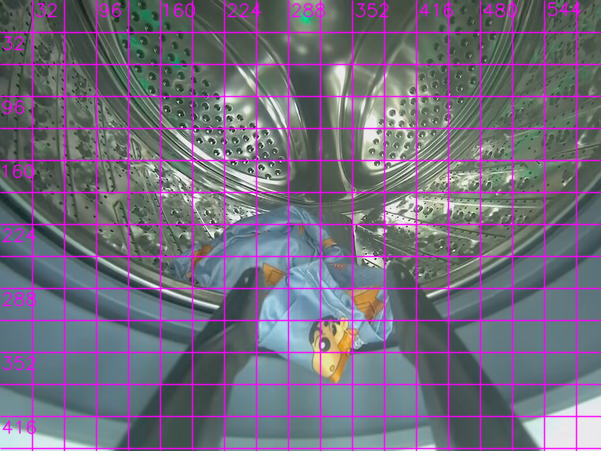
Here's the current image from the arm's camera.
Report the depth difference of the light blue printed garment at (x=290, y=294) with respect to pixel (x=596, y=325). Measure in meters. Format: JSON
{"result_m": 0.075}
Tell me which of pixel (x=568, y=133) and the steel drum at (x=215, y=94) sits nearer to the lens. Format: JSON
{"result": "pixel (x=568, y=133)"}
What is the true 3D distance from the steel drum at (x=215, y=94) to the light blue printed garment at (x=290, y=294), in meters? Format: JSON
{"result_m": 0.312}
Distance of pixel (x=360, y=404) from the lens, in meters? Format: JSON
{"result_m": 0.164}
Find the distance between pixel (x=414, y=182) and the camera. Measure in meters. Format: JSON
{"result_m": 0.441}
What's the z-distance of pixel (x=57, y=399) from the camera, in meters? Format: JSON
{"result_m": 0.125}
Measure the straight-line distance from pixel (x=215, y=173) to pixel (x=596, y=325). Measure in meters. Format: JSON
{"result_m": 0.445}
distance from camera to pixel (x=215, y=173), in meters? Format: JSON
{"result_m": 0.466}
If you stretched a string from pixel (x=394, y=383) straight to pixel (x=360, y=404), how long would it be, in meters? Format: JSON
{"result_m": 0.022}
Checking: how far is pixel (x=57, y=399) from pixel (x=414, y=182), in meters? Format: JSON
{"result_m": 0.429}
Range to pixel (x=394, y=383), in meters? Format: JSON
{"result_m": 0.170}
